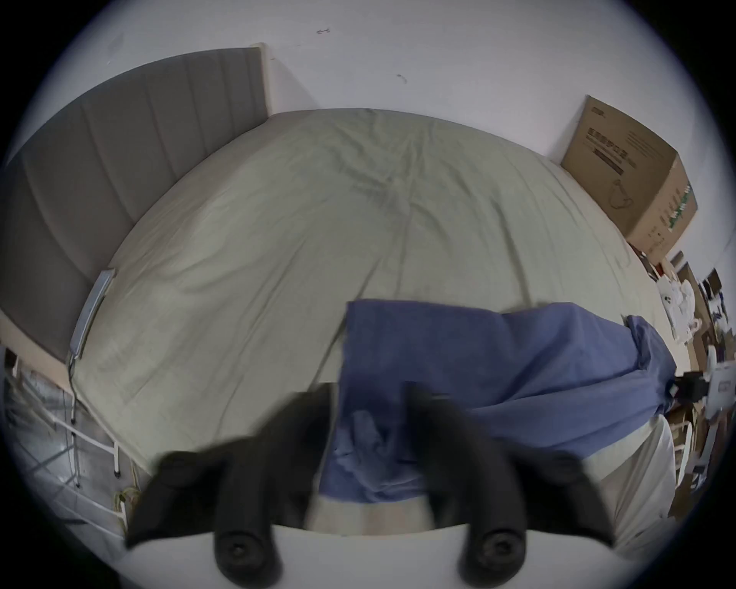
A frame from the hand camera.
For this image, determine the depth of point (479, 346). (in millimeters) Leave out the unit.
Answer:
167
For this image, determine the depth of point (345, 294). (in millimeters) Leave out the unit.
Answer:
193
For this image, determine the depth of point (450, 135). (in millimeters) Leave out the unit.
Answer:
537
For this image, determine the depth of point (547, 242). (in millimeters) Leave out the unit.
Answer:
272
